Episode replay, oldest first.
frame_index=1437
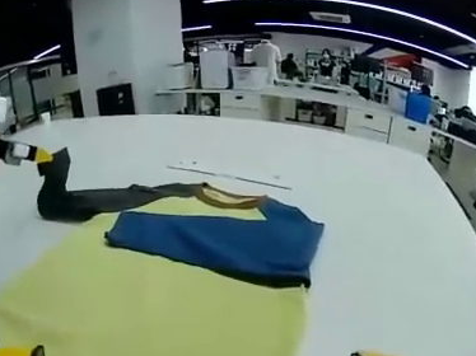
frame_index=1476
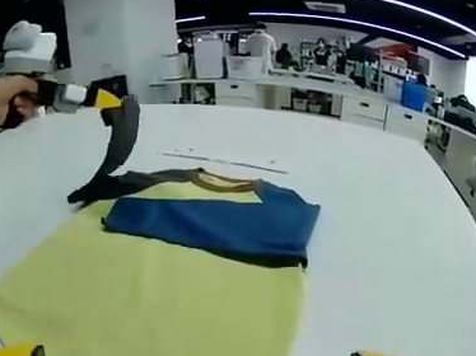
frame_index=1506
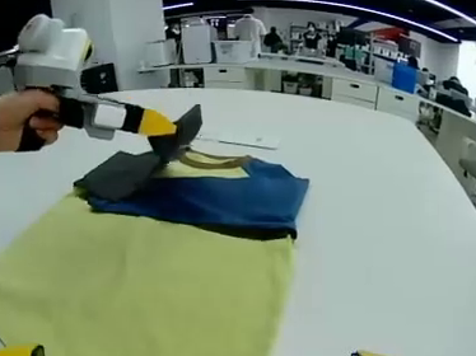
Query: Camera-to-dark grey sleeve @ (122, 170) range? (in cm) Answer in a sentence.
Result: The dark grey sleeve @ (122, 170) appears at a camera distance of 41.5 centimetres.
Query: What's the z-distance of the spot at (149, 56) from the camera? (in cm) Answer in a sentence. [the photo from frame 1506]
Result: Along the camera's viewing axis, the spot at (149, 56) is 254.6 centimetres out.
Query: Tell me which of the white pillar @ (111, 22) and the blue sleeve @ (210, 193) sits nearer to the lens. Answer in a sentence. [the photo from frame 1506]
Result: From the camera's viewpoint, the closer of the white pillar @ (111, 22) and the blue sleeve @ (210, 193) is the blue sleeve.
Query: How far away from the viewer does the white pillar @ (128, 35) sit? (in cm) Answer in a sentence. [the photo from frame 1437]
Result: By my estimate, the white pillar @ (128, 35) is 244.8 centimetres from the camera.
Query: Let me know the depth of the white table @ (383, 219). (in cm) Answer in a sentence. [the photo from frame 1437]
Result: The camera is separated from the white table @ (383, 219) by 43.0 centimetres.
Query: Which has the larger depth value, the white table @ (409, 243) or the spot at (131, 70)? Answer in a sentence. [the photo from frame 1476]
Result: Between the white table @ (409, 243) and the spot at (131, 70), the object deeper in the scene is the spot at (131, 70).
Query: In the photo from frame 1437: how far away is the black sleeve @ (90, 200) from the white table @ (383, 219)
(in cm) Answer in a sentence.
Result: From the white table @ (383, 219) to the black sleeve @ (90, 200) it is 52.7 centimetres.
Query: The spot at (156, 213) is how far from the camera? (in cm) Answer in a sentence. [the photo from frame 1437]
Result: The spot at (156, 213) has a depth from the camera of 39.8 centimetres.
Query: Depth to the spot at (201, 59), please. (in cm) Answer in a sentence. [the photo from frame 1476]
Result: The range from the camera to the spot at (201, 59) is 242.1 centimetres.
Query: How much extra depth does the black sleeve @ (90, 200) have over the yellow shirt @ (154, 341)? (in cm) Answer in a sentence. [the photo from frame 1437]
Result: Along the optical axis, the black sleeve @ (90, 200) is offset behind the yellow shirt @ (154, 341) by 22.4 centimetres.
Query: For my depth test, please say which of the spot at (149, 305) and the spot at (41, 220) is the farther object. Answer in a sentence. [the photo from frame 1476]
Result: Of the spot at (149, 305) and the spot at (41, 220), the more distant from the viewpoint is the spot at (41, 220).
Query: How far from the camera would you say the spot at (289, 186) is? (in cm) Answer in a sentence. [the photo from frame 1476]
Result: The camera is separated from the spot at (289, 186) by 47.8 centimetres.
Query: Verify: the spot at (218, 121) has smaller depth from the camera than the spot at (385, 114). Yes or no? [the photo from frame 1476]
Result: yes
